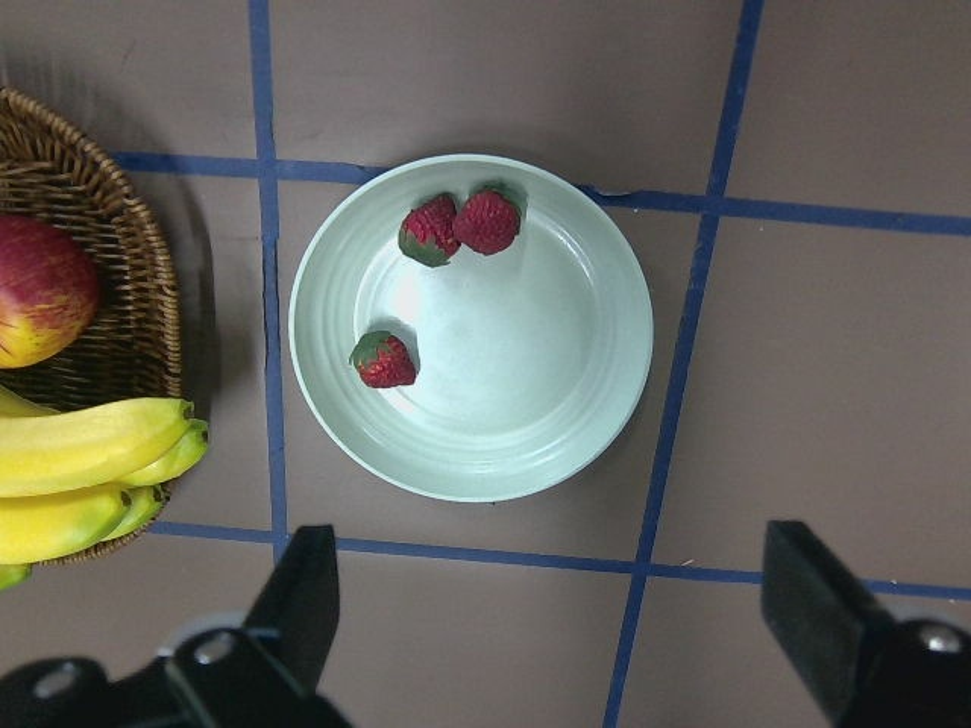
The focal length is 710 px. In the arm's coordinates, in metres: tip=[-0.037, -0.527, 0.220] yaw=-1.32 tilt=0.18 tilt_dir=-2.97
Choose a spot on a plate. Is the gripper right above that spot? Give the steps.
Plate: at (527, 337)
Spot straight below the gripper: (533, 263)
Error right in the picture ≈ -0.004 m
Error up in the picture ≈ -0.042 m
Picture right, in the arm's axes = (cos(yaw), sin(yaw)) = (cos(-1.32), sin(-1.32)) = (0.248, -0.969)
Picture up, in the arm's axes = (-sin(yaw), cos(yaw)) = (0.969, 0.248)
Move = error right × picture right + error up × picture up = -0.004 × (0.248, -0.969) + (-0.042) × (0.969, 0.248) = (-0.042, -0.007) m
New position = tip + move = (-0.037, -0.527) + (-0.042, -0.007) = (-0.079, -0.534) m
Length of the move = √((-0.042)² + (-0.007)²) = 0.043 m
Lined up (within 0.02 m)? 0.043 ≥ 0.02, so no
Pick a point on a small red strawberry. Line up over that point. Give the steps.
Small red strawberry: at (380, 357)
Spot straight below the gripper: (533, 263)
Error right in the picture ≈ -0.083 m
Error up in the picture ≈ -0.045 m
Picture right, in the arm's axes = (cos(yaw), sin(yaw)) = (cos(-1.32), sin(-1.32)) = (0.248, -0.969)
Picture up, in the arm's axes = (-sin(yaw), cos(yaw)) = (0.969, 0.248)
Move = error right × picture right + error up × picture up = -0.083 × (0.248, -0.969) + (-0.045) × (0.969, 0.248) = (-0.064, 0.069) m
New position = tip + move = (-0.037, -0.527) + (-0.064, 0.069) = (-0.101, -0.458) m
Length of the move = √((-0.064)² + 0.069²) = 0.094 m
Lined up to begin with (within 0.02 m)? 0.094 ≥ 0.02, so no
